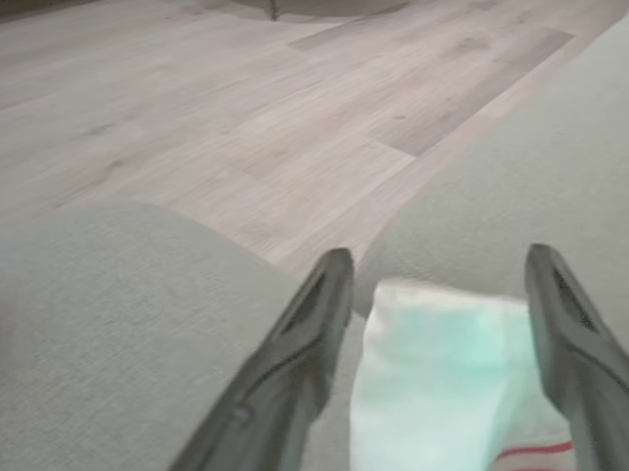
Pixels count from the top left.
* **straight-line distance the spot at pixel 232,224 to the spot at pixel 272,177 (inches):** 6.8
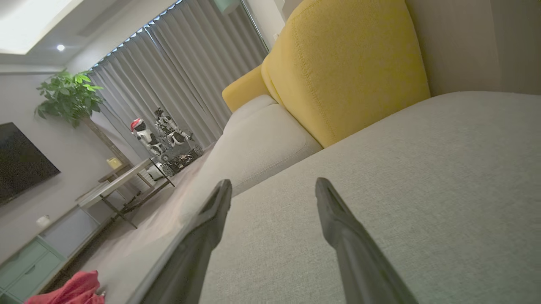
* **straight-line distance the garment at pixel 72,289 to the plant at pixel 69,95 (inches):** 131.0
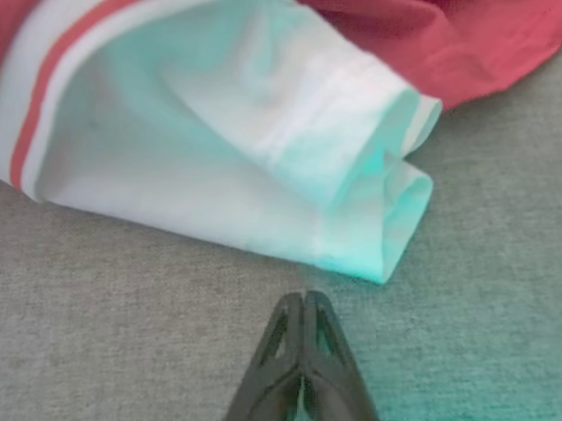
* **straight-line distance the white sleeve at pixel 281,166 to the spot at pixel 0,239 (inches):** 3.8
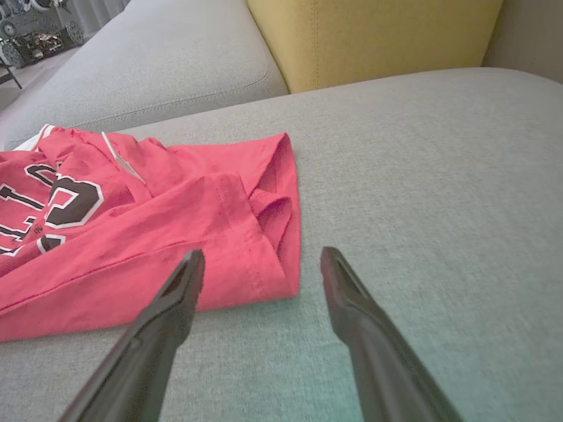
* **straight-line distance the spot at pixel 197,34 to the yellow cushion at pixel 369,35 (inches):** 16.8
